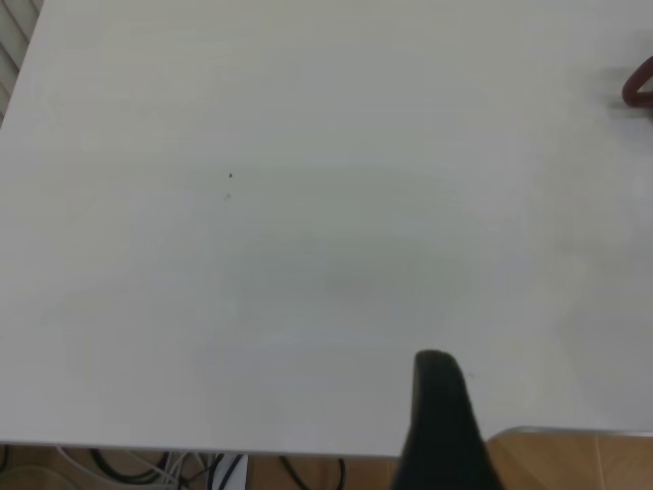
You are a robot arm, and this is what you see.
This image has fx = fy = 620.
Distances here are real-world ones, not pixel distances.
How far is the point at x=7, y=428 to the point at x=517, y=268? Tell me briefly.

Around 41.8 cm, point to point.

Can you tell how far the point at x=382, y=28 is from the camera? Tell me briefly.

Approximately 64.3 cm.

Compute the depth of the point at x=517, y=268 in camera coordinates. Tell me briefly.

The camera is 52.1 cm from the point at x=517, y=268.

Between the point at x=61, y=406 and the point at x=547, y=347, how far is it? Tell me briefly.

That's roughly 37.6 cm.

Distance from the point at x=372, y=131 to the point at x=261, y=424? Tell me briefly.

About 28.4 cm apart.

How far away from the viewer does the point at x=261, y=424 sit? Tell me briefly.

Around 47.1 cm.

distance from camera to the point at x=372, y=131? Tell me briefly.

I'd say 58.7 cm.

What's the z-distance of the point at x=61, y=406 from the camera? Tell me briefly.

It's roughly 48.0 cm from the lens.

